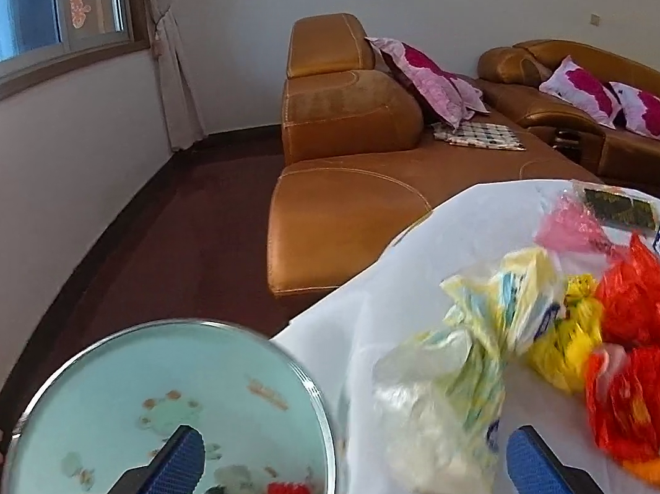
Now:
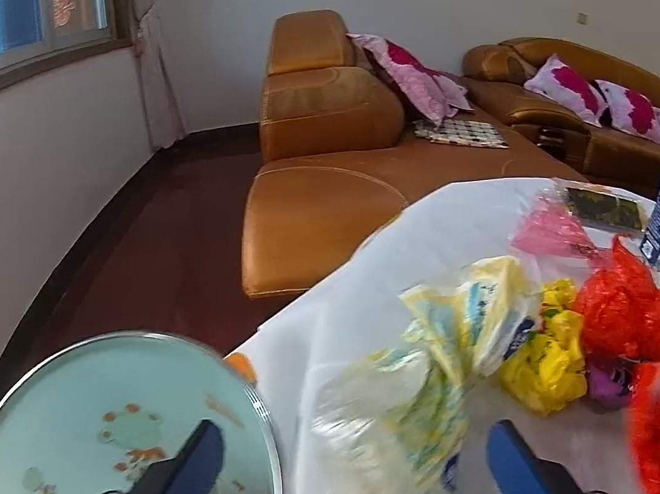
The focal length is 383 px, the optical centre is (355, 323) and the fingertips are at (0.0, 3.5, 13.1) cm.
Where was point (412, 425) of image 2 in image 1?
[458, 394]
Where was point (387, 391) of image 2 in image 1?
[436, 364]
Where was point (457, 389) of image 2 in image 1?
[495, 364]
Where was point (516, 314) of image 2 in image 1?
[545, 299]
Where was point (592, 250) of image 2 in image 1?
[610, 246]
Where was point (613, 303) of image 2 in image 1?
[629, 295]
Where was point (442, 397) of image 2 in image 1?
[483, 370]
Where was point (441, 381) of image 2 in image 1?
[481, 356]
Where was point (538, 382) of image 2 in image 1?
[565, 363]
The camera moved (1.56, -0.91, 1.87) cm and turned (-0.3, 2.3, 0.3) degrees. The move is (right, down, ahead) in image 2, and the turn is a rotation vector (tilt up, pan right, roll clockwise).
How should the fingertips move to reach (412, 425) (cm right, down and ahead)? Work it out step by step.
Match in image 1: (458, 394)
Lens distortion: small
Without the rotation = (458, 394) rotated by (0.3, -2.3, -0.3) degrees = (442, 391)
Disparity in y = 391 − 425 = -34 px
Pixels from centre = 391 − 323 = 68 px
Depth = (focal length × move down − pixels from centre × move ahead) / disparity = (383 × (-0.91) − 68 × 1.87) / (-34) = (-348.53 − 127.16) / (-34) = -475.69 / (-34) = 14.0 cm
Right of the camera = (x − centre x) × depth / focal length = (412 − 355) × 14.0 / 383 = 2.1 cm
Down from the camera = (y − centre y) × depth / focal length = (425 − 323) × 14.0 / 383 = 3.7 cm
Offset = (right, down, depth) − fingertips = (2.1, 3.7, 14.0) − (0.0, 3.5, 13.1) = (2.1, 0.2, 0.9) cm
Is that point where the fingertips would close? maybe
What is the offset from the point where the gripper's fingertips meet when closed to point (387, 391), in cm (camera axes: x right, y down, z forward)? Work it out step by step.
Match in image 1: (436, 364)
Lens distortion: small
Without the rotation = (436, 364) rotated by (0.3, -2.3, -0.3) degrees = (420, 361)
Disparity in x = 420 − 387 = 33 px
Pixels from centre = 420 − 355 = 65 px
Depth = (focal length × move right − pixels from centre × move ahead) / disparity = (383 × 1.56 − 65 × 1.87) / 33 = (597.48 − 121.55) / 33 = 475.93 / 33 = 14.4 cm
Right of the camera = (x − centre x) × depth / focal length = (387 − 355) × 14.4 / 383 = 1.2 cm
Down from the camera = (y − centre y) × depth / focal length = (391 − 323) × 14.4 / 383 = 2.6 cm
Offset = (right, down, depth) − fingertips = (1.2, 2.6, 14.4) − (0.0, 3.5, 13.1) = (1.2, -0.9, 1.3) cm
Is that point where the fingertips would close? no
